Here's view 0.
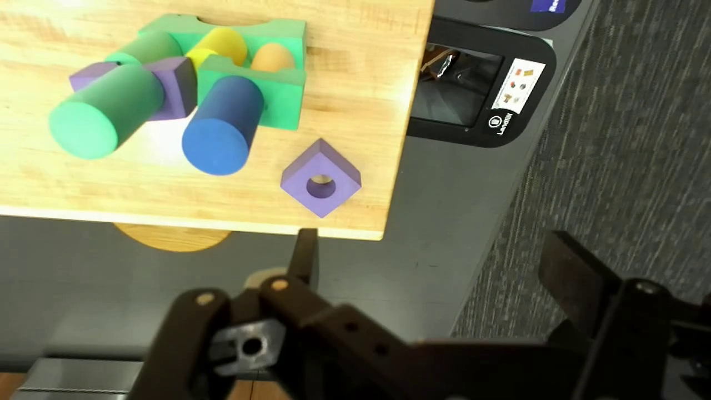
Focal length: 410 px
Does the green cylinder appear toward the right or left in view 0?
Left.

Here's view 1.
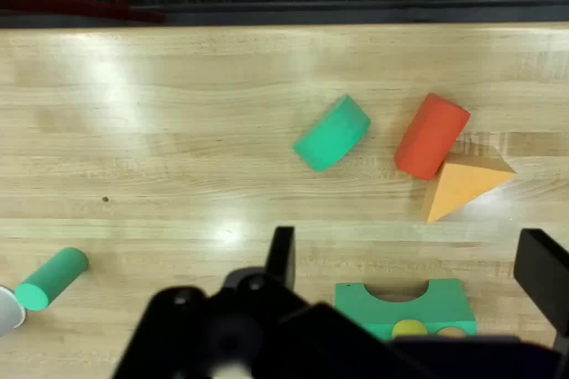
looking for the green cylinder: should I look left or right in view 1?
Left.

